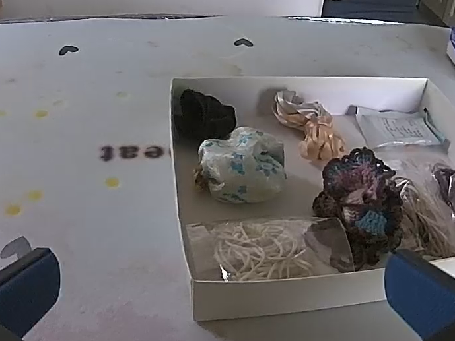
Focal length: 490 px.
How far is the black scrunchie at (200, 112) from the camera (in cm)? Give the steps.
Actual size: about 5.4 cm
Edges: (198, 143), (212, 96)
Apparent size = sqrt((212 - 198)^2 + (143 - 96)^2) = 49 px
Depth = focal length * actual size / apparent size = 490 * 5.4 / 49 = 54.0 cm
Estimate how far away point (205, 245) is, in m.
0.385
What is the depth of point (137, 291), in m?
0.366
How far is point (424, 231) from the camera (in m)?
0.415
